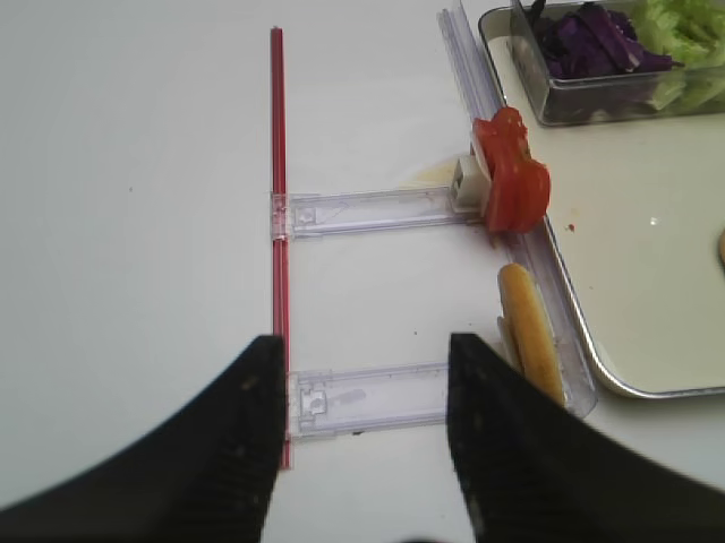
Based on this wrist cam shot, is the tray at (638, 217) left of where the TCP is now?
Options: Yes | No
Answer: No
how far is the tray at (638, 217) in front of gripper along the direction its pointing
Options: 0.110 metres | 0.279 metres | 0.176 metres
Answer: 0.279 metres
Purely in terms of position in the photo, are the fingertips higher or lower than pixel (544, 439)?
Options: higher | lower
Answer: higher
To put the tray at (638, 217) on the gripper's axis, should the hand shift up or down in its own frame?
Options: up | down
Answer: down
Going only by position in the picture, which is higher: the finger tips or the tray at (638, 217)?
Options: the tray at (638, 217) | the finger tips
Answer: the tray at (638, 217)
